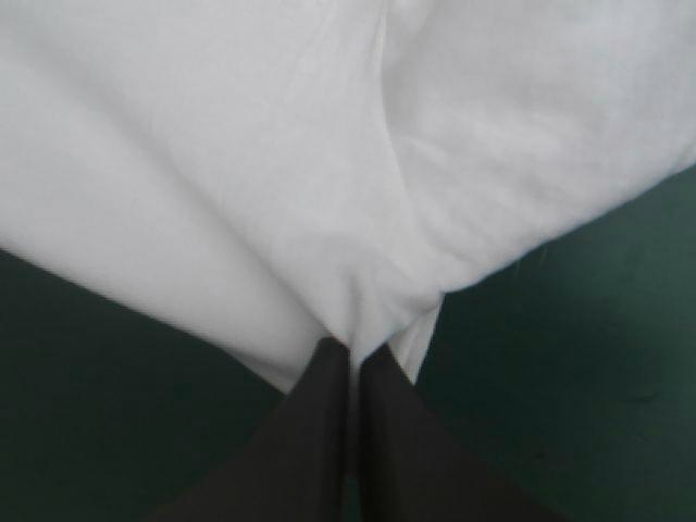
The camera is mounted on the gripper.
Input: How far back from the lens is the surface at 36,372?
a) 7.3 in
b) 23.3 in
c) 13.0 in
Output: a
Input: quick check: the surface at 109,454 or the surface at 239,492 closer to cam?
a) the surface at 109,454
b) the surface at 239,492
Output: b
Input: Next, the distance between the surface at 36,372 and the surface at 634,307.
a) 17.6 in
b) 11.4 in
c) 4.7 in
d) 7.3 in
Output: d
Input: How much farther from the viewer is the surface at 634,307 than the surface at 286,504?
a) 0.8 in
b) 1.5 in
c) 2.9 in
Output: c
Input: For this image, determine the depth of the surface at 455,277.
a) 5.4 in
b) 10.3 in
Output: a
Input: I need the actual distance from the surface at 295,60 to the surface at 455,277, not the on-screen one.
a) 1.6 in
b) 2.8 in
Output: b
